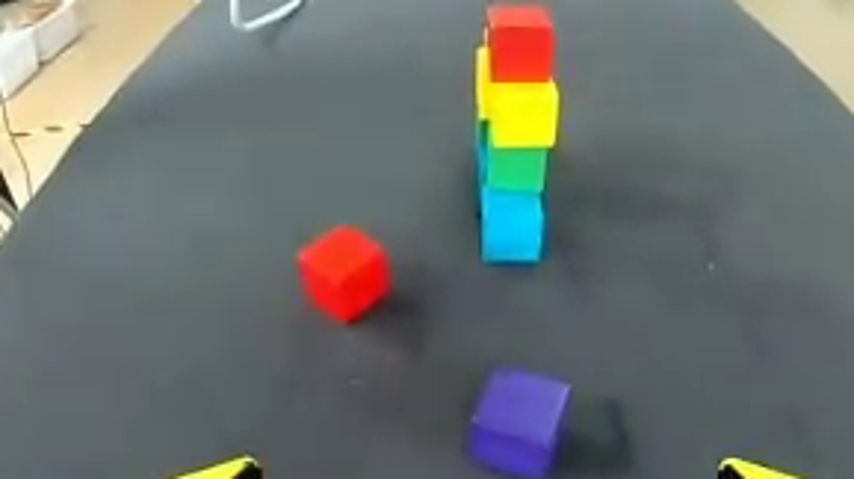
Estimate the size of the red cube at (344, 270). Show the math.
Actual size ~ 4.3 cm
Opposite edges: (321, 236), (370, 310)
Apparent size = sqrt((370 - 321)**2 + (310 - 236)**2) = 89 px
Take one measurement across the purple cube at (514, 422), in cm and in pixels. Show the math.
Actual size ~ 3.0 cm
Opposite edges: (477, 413), (557, 433)
Apparent size = sqrt((557 - 477)**2 + (433 - 413)**2) = 82 px
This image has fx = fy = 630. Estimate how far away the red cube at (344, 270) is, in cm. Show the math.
Distance = focal length * actual size / apparent size = 630 * 4.3 / 89 = 30.4 cm
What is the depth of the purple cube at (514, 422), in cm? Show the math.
Distance = focal length * actual size / apparent size = 630 * 3.0 / 82 = 23.0 cm
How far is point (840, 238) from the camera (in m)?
0.35
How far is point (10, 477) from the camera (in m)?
0.20
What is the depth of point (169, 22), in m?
2.86
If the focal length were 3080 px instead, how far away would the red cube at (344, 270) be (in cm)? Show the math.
Distance = focal length * actual size / apparent size = 3080 * 4.3 / 89 = 148.8 cm
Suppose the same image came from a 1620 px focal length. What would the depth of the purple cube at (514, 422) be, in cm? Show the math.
Distance = focal length * actual size / apparent size = 1620 * 3.0 / 82 = 59.3 cm
